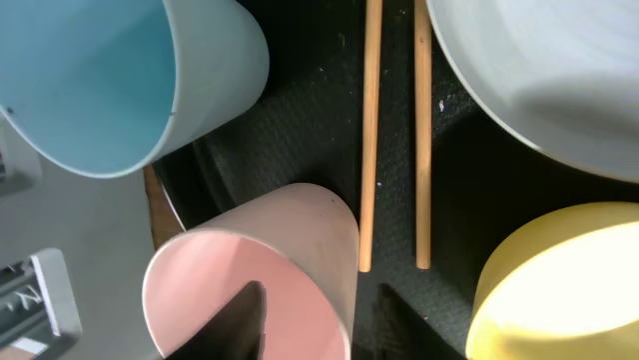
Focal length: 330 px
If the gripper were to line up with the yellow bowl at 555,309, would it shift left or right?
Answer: right
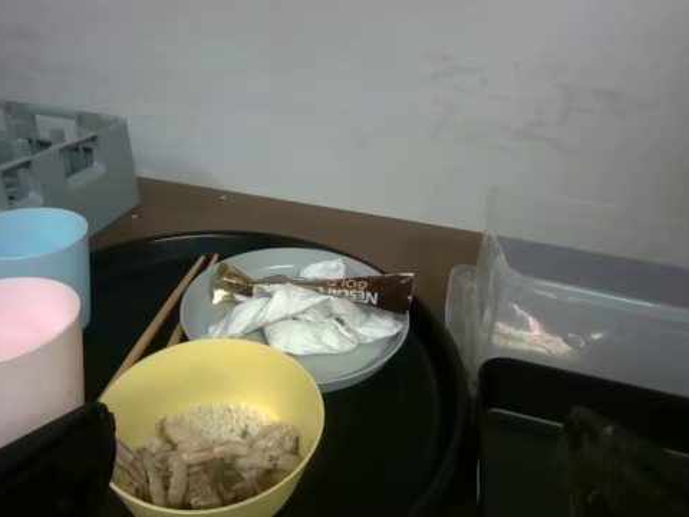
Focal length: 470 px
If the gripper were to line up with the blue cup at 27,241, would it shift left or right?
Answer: left
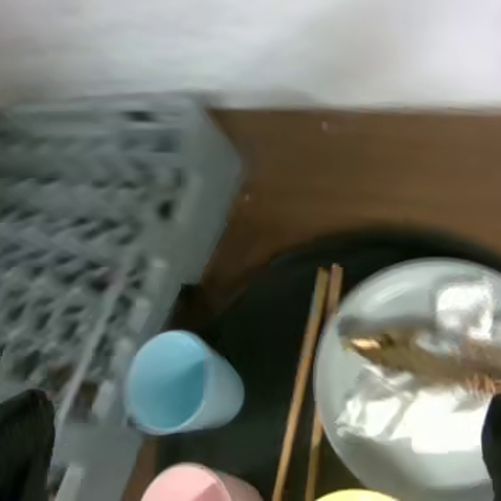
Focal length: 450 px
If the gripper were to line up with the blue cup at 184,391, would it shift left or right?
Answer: left
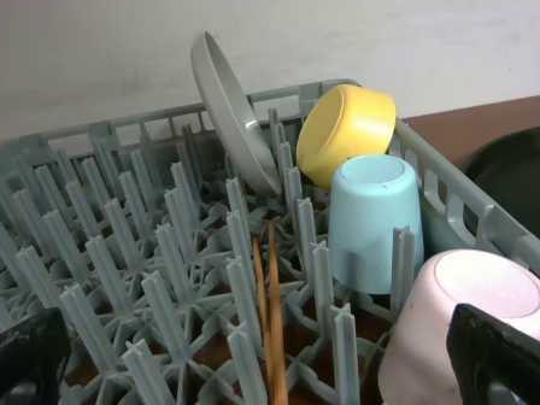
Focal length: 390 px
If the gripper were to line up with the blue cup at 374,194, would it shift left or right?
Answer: right
